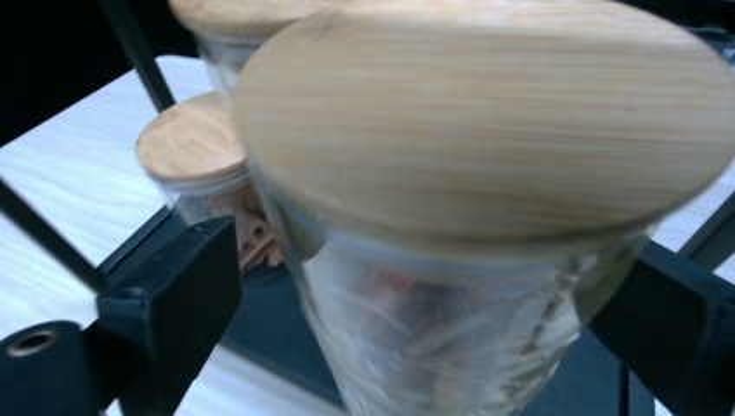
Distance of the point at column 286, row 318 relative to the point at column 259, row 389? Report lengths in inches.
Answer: about 1.5 in
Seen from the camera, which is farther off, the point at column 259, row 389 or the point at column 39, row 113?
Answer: the point at column 39, row 113
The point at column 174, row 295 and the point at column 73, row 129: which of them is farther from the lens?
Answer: the point at column 73, row 129
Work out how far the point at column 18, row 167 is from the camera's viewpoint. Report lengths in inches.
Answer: about 13.6 in
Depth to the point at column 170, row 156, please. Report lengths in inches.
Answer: about 6.2 in
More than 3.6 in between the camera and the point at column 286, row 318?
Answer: yes
